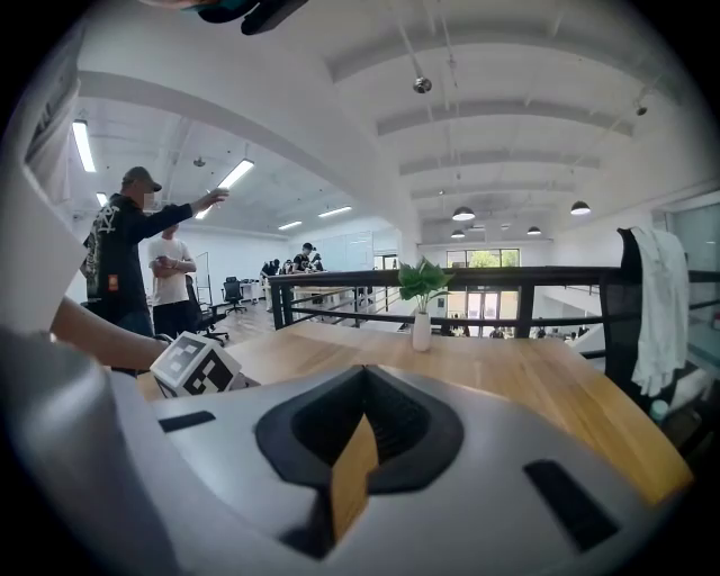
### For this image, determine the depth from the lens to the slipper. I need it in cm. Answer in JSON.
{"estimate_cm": null}

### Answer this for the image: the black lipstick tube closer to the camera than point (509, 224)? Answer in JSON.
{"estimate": null}

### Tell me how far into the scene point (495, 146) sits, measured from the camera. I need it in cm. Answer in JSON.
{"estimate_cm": 247}

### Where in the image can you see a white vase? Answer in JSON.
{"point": [422, 332]}

